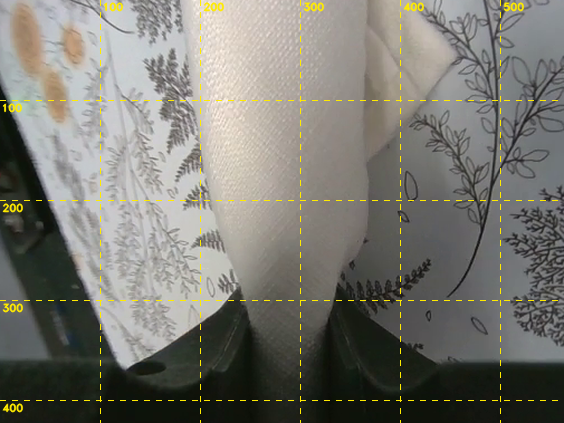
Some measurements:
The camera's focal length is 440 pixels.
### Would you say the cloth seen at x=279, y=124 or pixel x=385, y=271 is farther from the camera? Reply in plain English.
Pixel x=385, y=271 is deeper.

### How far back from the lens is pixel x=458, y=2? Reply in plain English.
Its depth is about 0.107 metres.

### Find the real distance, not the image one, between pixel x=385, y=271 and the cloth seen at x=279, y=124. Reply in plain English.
Close to 0.066 metres.

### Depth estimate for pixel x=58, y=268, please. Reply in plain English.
Depth: 0.315 metres.

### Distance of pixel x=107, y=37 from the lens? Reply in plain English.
Maybe 0.208 metres.

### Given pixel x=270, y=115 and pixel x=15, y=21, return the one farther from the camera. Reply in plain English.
That's pixel x=15, y=21.

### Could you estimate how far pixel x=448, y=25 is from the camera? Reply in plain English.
0.109 metres or so.

